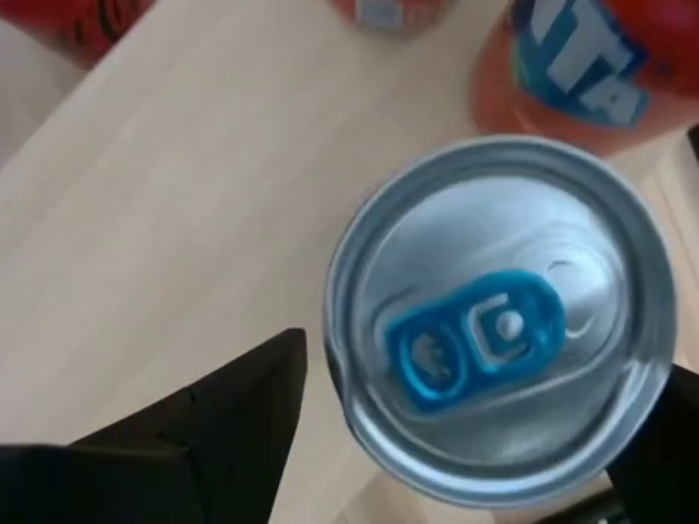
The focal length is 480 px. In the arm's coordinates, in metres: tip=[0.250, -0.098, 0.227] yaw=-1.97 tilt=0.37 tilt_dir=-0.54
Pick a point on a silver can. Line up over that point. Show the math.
Silver can: pixel (451, 250)
Spot straight below the gripper: (442, 343)
Offset right in the picture ≈ -0.004 m
Offset up in the picture ≈ 0.020 m
Picture right, in the arm's axes = (cos(yaw), sin(yaw)) = (cos(-1.97), sin(-1.97)) = (-0.389, -0.921)
Picture up, in the arm's axes = (-sin(yaw), cos(yaw)) = (0.921, -0.389)
Move = offset right · picture right + offset up · picture up = -0.004 · (-0.389, -0.921) + 0.020 · (0.921, -0.389) = (0.020, -0.004) m
Target = tip + move = (0.250, -0.098) + (0.020, -0.004) = (0.270, -0.102) m
Distance to move = √(0.020² + (-0.004)²) = 0.02040 m
Lined up before moving (within 0.02 m)? 0.02040 ≥ 0.02, so no
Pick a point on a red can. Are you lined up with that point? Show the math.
Red can: pixel (608, 69)
Spot straight below the gripper: (442, 343)
Offset right in the picture ≈ 0.034 m
Offset up in the picture ≈ 0.060 m
Picture right, in the arm's axes = (cos(yaw), sin(yaw)) = (cos(-1.97), sin(-1.97)) = (-0.389, -0.921)
Picture up, in the arm's axes = (-sin(yaw), cos(yaw)) = (0.921, -0.389)
Move = offset right · picture right + offset up · picture up = 0.034 · (-0.389, -0.921) + 0.060 · (0.921, -0.389) = (0.042, -0.055) m
Target = tip + move = (0.250, -0.098) + (0.042, -0.055) = (0.292, -0.153) m
Distance to move = √(0.042² + (-0.055)²) = 0.069 m
Lined up (within 0.02 m)? 0.069 ≥ 0.02, so no
